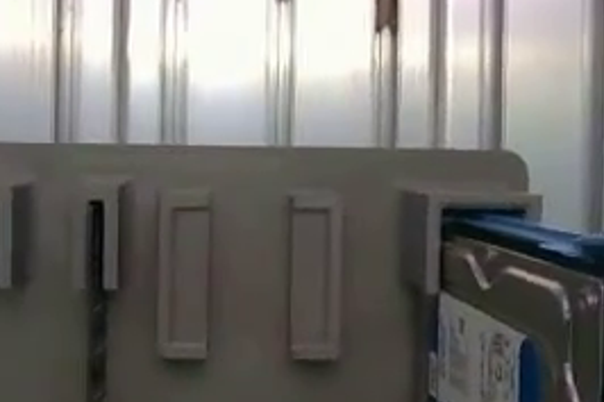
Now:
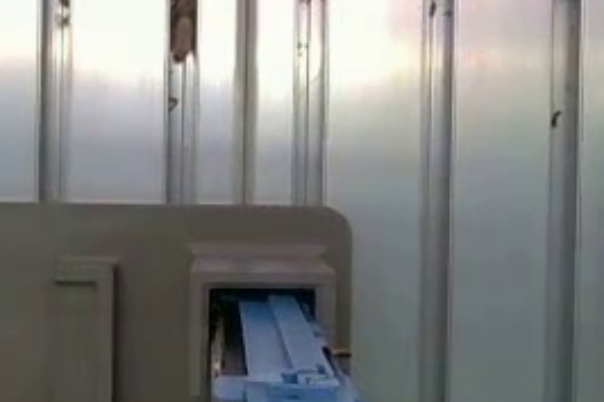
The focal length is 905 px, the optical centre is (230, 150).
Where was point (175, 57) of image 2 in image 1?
[378, 28]
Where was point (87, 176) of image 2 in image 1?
[309, 124]
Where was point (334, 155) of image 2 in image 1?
[512, 108]
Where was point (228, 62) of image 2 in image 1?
[423, 32]
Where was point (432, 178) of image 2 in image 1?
[590, 127]
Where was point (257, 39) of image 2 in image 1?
[448, 13]
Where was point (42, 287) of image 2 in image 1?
[278, 215]
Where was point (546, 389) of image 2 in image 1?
out of view
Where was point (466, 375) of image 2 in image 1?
out of view
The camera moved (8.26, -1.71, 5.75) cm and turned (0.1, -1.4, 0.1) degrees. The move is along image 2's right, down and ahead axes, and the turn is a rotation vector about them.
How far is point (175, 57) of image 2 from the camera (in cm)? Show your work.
Same point in image 1: (378, 28)
Lens distortion: small
Corrected for the turn = (378, 28) rotated by (-0.1, 1.4, -0.1) degrees = (401, 29)
Parallax in x = 401 - 175 = 226 px
Pixels from centre = 401 - 230 = 171 px
Depth = (focal length × move right - pixels from centre × move ahead) / parallax = (905 × 8.26 - 171 × 5.75) / 226 = (7475.3 - 983.25) / 226 = 6492.05 / 226 = 28.7 cm
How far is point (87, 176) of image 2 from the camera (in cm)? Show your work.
Same point in image 1: (309, 124)
Lens distortion: small
Corrected for the turn = (309, 124) rotated by (-0.1, 1.4, -0.1) degrees = (331, 125)
Parallax in x = 331 - 87 = 244 px
Pixels from centre = 331 - 230 = 101 px
Depth = (focal length × move right - pixels from centre × move ahead) / parallax = (905 × 8.26 - 101 × 5.75) / 244 = (7475.3 - 580.75) / 244 = 6894.55 / 244 = 28.3 cm
